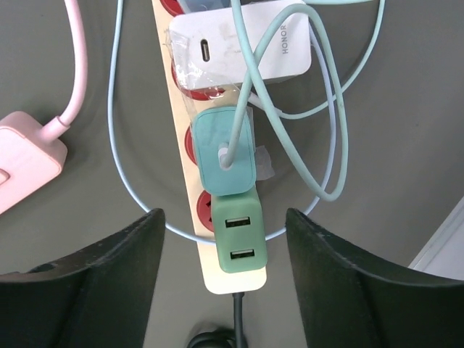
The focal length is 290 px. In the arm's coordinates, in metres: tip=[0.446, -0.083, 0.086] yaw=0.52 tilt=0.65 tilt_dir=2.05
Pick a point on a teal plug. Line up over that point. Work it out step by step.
Teal plug: pixel (235, 213)
Where the gripper would land: (224, 214)
Offset right in the image: about 0.006 m
Offset up in the image: about 0.004 m
Image right, in the arm's axes = (cos(yaw), sin(yaw)) = (cos(0.52), sin(0.52)) = (0.868, 0.497)
Image up, in the arm's axes = (-sin(yaw), cos(yaw)) = (-0.497, 0.868)
Move = offset right * image right + offset up * image up = 0.006 * (0.868, 0.497) + 0.004 * (-0.497, 0.868) = (0.003, 0.006) m
New position = tip + move = (0.446, -0.083) + (0.003, 0.006) = (0.449, -0.077) m
Distance to move = sqrt(0.003^2 + 0.006^2) = 0.007 m
Lined up before the move (within 0.02 m)? 0.007 < 0.02, so yes
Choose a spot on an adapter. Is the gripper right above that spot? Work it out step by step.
Adapter: pixel (205, 46)
Where the gripper would land: (224, 214)
Offset right in the image: about -0.008 m
Offset up in the image: about 0.078 m
Image right, in the arm's axes = (cos(yaw), sin(yaw)) = (cos(0.52), sin(0.52)) = (0.868, 0.497)
Image up, in the arm's axes = (-sin(yaw), cos(yaw)) = (-0.497, 0.868)
Move = offset right * image right + offset up * image up = -0.008 * (0.868, 0.497) + 0.078 * (-0.497, 0.868) = (-0.046, 0.064) m
New position = tip + move = (0.446, -0.083) + (-0.046, 0.064) = (0.400, -0.019) m
Distance to move = sqrt((-0.046)^2 + 0.064^2) = 0.079 m
Lined up (within 0.02 m)? 0.079 >= 0.02, so no
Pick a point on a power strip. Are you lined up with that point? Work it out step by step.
Power strip: pixel (220, 282)
Where the gripper would land: (224, 214)
Offset right in the image: about -0.002 m
Offset up in the image: about -0.068 m
Image right, in the arm's axes = (cos(yaw), sin(yaw)) = (cos(0.52), sin(0.52)) = (0.868, 0.497)
Image up, in the arm's axes = (-sin(yaw), cos(yaw)) = (-0.497, 0.868)
Move = offset right * image right + offset up * image up = -0.002 * (0.868, 0.497) + (-0.068) * (-0.497, 0.868) = (0.032, -0.060) m
New position = tip + move = (0.446, -0.083) + (0.032, -0.060) = (0.478, -0.143) m
Distance to move = sqrt(0.032^2 + (-0.060)^2) = 0.068 m
Lined up (within 0.02 m)? 0.068 >= 0.02, so no
